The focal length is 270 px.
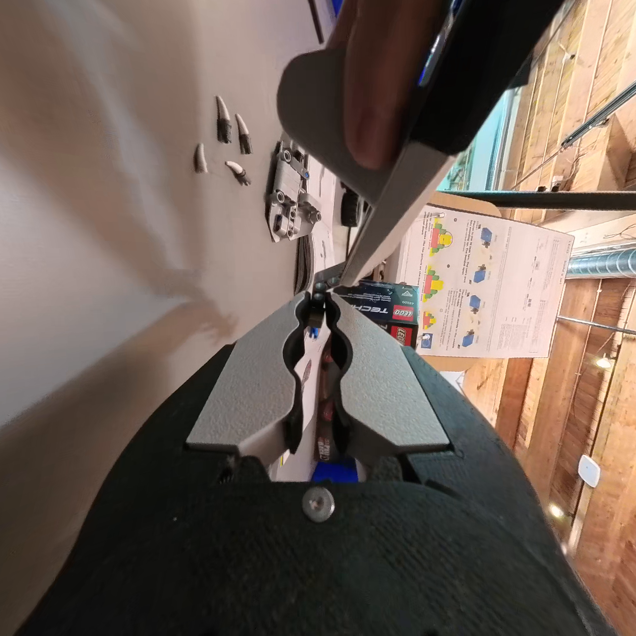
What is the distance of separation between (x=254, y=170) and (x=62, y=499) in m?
0.18

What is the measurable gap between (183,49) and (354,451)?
0.17 m

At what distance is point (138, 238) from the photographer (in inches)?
4.06

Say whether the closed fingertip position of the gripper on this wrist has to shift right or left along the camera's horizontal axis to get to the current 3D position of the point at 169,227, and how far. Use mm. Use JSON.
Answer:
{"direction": "left", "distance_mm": 65}

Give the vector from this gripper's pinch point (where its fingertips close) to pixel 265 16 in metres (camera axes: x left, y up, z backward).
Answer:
(0.033, 0.173, -0.014)

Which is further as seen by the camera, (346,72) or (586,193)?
(586,193)

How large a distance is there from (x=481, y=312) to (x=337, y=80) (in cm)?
57.9

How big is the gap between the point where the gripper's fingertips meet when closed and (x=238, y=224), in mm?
67

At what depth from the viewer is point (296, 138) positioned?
0.09 meters

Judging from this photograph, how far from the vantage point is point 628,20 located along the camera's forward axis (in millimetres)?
3642

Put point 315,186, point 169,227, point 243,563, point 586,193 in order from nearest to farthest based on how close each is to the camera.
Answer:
point 243,563
point 169,227
point 315,186
point 586,193

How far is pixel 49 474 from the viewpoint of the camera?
0.08m

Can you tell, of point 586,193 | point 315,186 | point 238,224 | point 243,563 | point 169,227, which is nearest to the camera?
point 243,563

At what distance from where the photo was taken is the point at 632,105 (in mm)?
3286

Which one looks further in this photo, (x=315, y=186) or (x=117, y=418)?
(x=315, y=186)

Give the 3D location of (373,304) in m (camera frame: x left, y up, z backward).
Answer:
(-0.087, 0.021, -0.423)

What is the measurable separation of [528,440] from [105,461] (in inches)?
228.32

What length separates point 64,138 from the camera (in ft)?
0.25

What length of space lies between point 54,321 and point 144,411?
0.174ft

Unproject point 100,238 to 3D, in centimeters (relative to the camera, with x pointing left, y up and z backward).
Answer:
(7.3, 2.7, -9.0)

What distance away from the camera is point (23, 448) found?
76 millimetres

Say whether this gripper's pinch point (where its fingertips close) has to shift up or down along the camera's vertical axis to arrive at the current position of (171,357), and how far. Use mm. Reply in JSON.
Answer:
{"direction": "down", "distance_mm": 33}

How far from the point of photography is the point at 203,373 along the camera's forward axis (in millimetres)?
82

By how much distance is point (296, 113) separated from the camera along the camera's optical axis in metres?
0.09

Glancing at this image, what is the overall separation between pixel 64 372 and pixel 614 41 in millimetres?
7024

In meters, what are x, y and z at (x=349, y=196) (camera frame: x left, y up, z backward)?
(-0.053, 0.201, -0.441)
